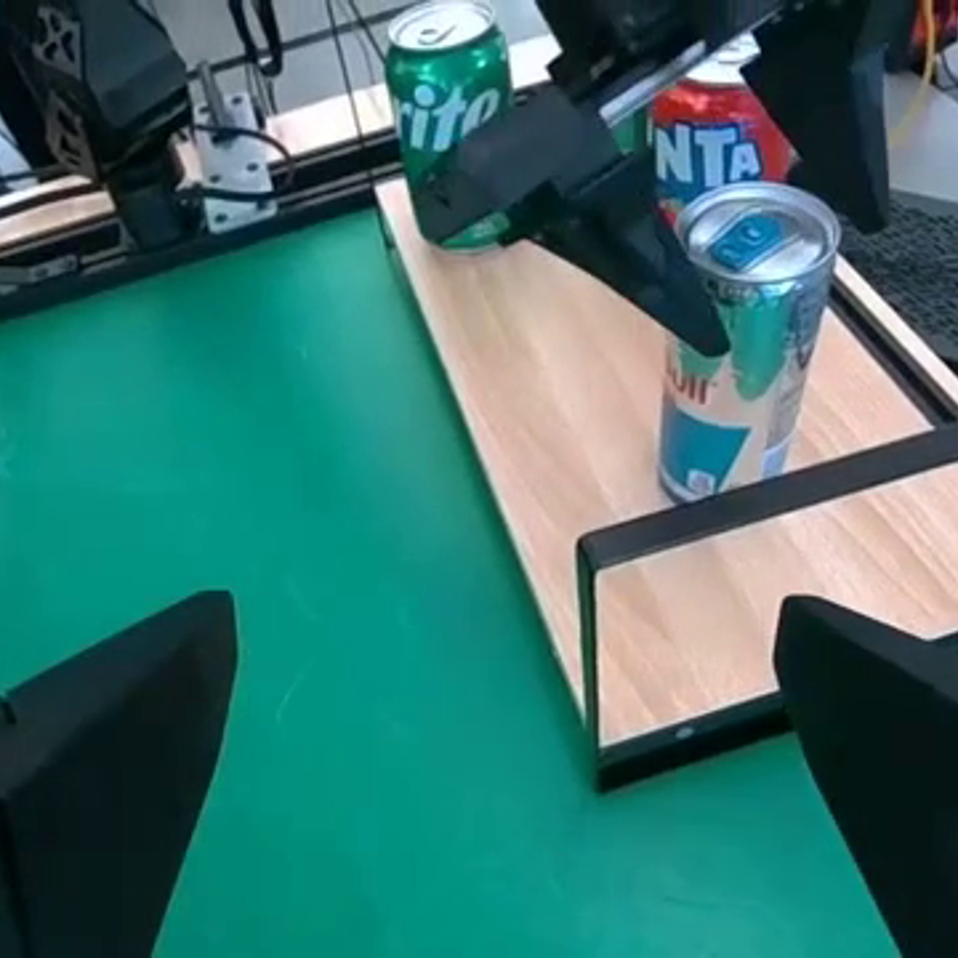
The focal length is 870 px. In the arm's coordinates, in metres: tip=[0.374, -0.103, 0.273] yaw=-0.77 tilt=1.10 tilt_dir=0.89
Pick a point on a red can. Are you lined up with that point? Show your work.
Red can: at (719, 145)
Going straight down, the gripper lands: below the image
Error right in the image ~ 0.100 m
Error up in the image ~ 0.306 m
Image right, in the arm's axes = (cos(yaw), sin(yaw)) = (cos(-0.77), sin(-0.77)) = (0.718, -0.696)
Image up, in the arm's axes = (-sin(yaw), cos(yaw)) = (0.696, 0.718)
Move = error right * image right + error up * image up = 0.100 * (0.718, -0.696) + 0.306 * (0.696, 0.718) = (0.285, 0.150) m
New position = tip + move = (0.374, -0.103) + (0.285, 0.150) = (0.659, 0.047) m
Distance to move = sqrt(0.285**2 + 0.150**2) = 0.322 m
Lined up (within 0.02 m)? 0.322 >= 0.02, so no
